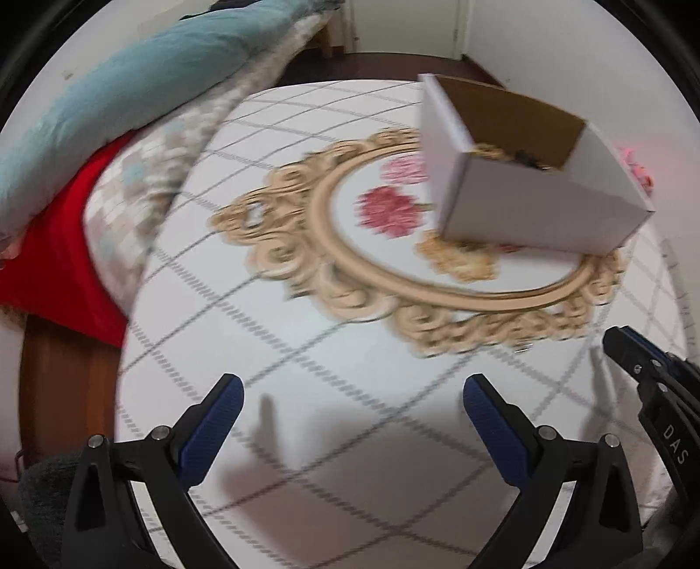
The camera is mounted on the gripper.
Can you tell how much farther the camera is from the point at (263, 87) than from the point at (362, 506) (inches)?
10.5 in
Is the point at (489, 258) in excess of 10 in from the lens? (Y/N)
N
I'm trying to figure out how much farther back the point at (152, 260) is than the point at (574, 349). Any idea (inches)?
1.7 in
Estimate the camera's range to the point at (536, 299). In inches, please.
5.8 in
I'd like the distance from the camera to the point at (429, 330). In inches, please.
5.6 in
